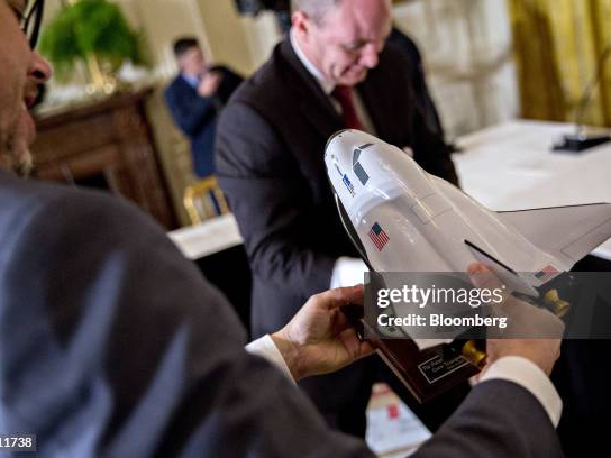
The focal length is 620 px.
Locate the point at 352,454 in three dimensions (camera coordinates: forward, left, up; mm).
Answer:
(410, -31, -149)

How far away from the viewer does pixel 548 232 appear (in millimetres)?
580

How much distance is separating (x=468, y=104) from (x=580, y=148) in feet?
6.26

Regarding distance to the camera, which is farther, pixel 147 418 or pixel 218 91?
pixel 218 91

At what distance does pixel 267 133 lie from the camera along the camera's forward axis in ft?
3.21

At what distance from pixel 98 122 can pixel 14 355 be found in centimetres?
384

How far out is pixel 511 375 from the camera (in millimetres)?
498

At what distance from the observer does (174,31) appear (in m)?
3.98

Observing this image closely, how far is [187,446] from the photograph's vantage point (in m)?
0.37

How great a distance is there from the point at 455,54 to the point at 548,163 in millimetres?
2045

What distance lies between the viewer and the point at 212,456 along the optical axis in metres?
0.37

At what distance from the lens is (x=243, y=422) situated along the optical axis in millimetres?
379

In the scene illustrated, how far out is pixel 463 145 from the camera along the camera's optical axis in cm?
210

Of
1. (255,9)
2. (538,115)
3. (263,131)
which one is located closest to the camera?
(263,131)

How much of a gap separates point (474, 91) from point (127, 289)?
350 cm

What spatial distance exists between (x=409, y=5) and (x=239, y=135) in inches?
110

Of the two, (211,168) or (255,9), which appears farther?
(211,168)

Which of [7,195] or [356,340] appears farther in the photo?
[356,340]

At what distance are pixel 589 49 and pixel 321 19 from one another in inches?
96.1

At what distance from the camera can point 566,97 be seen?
3181 mm

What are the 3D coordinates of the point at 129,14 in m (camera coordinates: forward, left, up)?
(3.93, 1.12, 1.36)

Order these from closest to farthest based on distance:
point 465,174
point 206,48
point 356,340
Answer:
point 356,340
point 465,174
point 206,48

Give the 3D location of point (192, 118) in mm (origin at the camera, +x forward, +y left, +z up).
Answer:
(3194, 582, 571)
